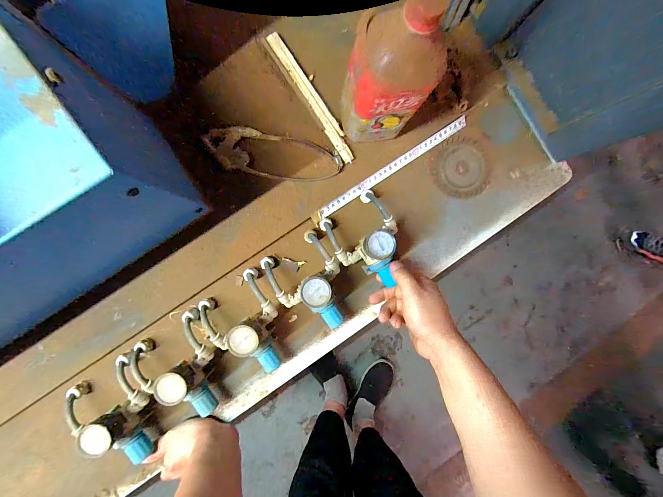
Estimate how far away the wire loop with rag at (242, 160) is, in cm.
42.1
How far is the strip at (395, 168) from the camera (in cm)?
45.4
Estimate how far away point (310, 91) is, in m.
0.421
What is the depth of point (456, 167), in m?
0.462
